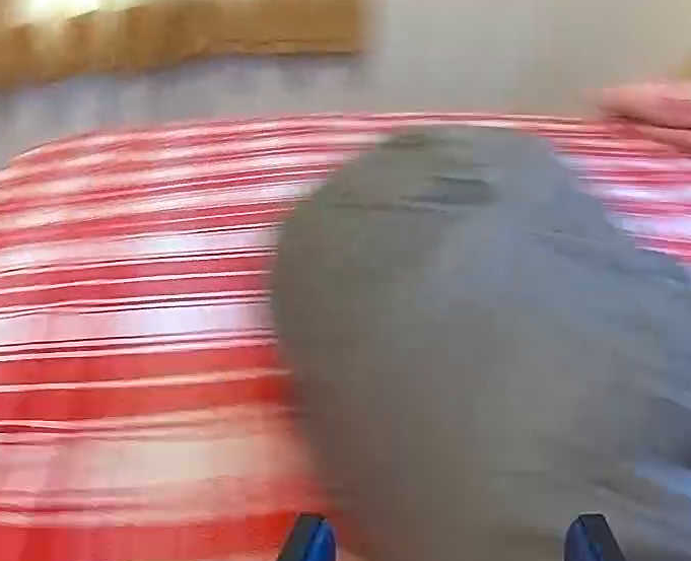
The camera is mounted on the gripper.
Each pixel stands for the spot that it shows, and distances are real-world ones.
How far do you reckon the point at 86,60 is from the point at 60,198? A rough figure will do.
approx. 1.3 metres
The point at 86,60 is it farther from camera than the point at 60,198? Yes or no?
yes
Quick one: depth of the point at 489,97? A rough figure will do.
approx. 2.3 metres
Order the point at 290,63 and the point at 302,178 by distance to the camera: which is closest?
the point at 302,178
What distance separates the point at 94,115 from the camera? A rough figure will do.
approx. 2.0 metres
